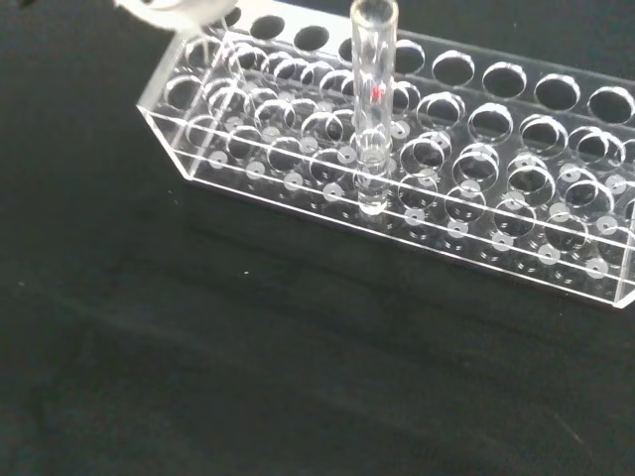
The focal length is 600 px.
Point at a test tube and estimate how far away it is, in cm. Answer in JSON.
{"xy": [373, 17], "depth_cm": 20.5}
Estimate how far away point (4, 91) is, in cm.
39.2
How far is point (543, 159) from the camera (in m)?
0.291
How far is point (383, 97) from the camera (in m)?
0.243
